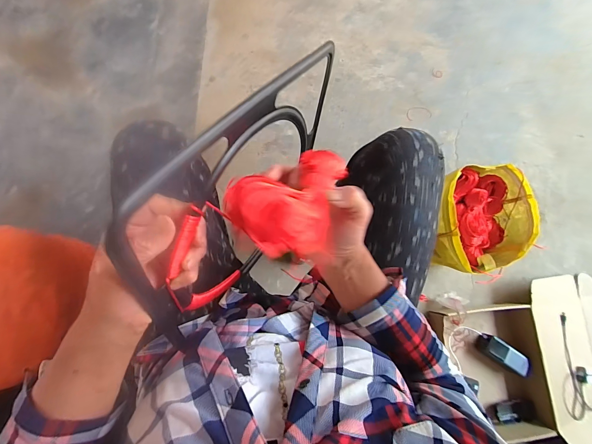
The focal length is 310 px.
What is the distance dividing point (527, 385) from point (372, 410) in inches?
32.45

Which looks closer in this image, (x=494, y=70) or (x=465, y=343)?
(x=465, y=343)

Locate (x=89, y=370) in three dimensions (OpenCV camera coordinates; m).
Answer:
(-0.184, 0.132, 0.272)

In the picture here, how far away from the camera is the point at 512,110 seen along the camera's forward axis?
985 millimetres

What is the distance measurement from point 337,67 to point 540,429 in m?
1.135

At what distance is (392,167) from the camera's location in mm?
465

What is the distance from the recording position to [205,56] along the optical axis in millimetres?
911

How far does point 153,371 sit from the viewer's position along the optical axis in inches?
16.67

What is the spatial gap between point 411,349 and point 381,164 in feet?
0.859

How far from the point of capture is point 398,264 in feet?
1.487

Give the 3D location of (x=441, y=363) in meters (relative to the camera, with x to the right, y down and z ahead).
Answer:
(0.177, 0.173, 0.384)

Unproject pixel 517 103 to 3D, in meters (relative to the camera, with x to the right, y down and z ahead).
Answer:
(0.701, -0.378, 0.980)

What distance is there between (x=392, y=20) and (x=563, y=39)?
690 millimetres

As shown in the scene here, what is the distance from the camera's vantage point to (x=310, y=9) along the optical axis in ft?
3.290

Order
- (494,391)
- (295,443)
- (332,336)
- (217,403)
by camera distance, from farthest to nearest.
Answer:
(494,391)
(332,336)
(217,403)
(295,443)

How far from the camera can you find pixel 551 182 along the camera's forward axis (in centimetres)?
93.4

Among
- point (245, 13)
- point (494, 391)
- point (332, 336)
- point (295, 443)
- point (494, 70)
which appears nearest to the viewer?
point (295, 443)

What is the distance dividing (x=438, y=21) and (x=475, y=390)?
3.777 ft

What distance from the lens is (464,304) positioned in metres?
0.876

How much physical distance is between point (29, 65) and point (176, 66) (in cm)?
42.1

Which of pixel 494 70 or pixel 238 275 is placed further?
pixel 494 70

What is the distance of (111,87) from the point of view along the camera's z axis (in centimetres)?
93.3

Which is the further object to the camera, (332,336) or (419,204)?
(419,204)
